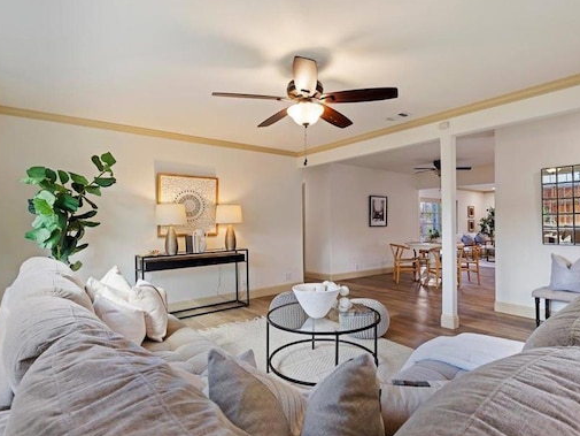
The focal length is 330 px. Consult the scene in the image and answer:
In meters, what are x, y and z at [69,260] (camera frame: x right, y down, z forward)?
(-2.44, 0.48, 3.77)

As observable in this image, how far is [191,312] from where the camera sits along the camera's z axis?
4.51 metres

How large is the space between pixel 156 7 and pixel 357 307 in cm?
262

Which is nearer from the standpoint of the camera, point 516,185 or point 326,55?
point 326,55

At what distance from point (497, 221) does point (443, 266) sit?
4.23 ft

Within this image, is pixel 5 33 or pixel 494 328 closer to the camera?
pixel 5 33

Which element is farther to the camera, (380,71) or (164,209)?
(164,209)

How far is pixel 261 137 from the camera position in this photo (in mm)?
4841

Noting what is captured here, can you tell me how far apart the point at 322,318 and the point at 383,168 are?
5.68 m

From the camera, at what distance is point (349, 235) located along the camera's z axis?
7.20 m

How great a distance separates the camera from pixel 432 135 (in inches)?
155

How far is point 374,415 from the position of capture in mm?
722

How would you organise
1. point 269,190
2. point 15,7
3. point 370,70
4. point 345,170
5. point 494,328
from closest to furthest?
point 15,7 < point 370,70 < point 494,328 < point 269,190 < point 345,170

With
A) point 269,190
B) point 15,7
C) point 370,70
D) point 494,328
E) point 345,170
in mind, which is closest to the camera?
point 15,7

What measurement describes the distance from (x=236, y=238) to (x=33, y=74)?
2.95 metres

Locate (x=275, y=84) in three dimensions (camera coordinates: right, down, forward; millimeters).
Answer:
(-131, -1203, 3049)

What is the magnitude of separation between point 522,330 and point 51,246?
4.92 m

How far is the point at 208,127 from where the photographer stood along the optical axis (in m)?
4.35

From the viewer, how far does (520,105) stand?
322 cm

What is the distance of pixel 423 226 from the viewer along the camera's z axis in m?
10.5

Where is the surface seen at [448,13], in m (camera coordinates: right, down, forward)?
(0.97, -1.25, 2.04)

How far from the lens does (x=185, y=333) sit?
7.57 feet

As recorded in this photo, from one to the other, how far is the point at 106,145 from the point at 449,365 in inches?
169
